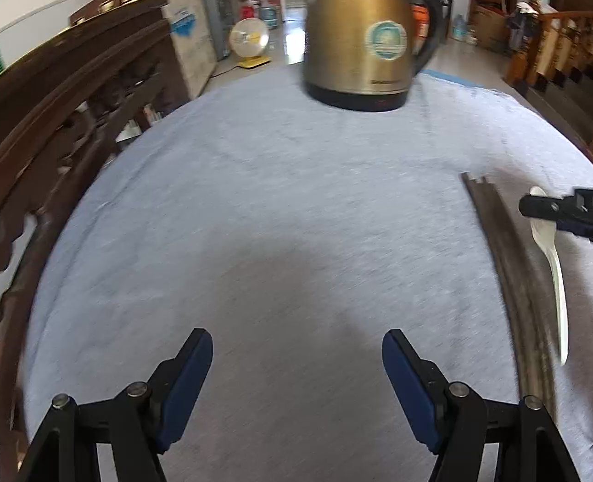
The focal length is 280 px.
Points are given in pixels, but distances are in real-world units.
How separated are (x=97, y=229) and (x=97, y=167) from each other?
0.164 m

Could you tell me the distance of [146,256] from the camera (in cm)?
21.0

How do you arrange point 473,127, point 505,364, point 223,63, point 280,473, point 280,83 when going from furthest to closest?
point 223,63, point 280,83, point 473,127, point 505,364, point 280,473

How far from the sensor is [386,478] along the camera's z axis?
11.2 centimetres

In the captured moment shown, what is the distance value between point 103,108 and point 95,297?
324 mm

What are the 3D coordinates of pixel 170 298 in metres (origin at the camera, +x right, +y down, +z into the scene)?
(-0.092, 0.041, 0.187)

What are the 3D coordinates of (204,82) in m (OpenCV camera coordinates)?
(-0.672, -1.184, 1.767)

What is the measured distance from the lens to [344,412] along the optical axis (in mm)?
139

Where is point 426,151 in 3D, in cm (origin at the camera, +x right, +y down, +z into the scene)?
(13.6, -9.6, 26.5)

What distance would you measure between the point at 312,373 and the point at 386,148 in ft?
0.733

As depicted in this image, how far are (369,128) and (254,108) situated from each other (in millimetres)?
146

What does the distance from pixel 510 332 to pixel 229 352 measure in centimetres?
19.9

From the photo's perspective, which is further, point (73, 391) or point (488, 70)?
point (488, 70)

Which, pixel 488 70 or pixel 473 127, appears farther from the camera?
pixel 488 70

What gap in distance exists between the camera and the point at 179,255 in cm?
20.8

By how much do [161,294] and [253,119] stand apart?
229 mm

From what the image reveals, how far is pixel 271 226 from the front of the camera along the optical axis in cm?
21.8

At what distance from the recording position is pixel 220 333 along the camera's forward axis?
0.171 meters

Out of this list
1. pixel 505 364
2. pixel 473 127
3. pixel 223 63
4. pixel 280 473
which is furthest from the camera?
pixel 223 63

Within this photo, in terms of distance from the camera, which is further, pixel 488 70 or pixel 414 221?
pixel 488 70

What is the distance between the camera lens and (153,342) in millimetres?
168

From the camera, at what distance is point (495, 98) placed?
1.180 ft

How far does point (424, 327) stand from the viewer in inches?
6.45
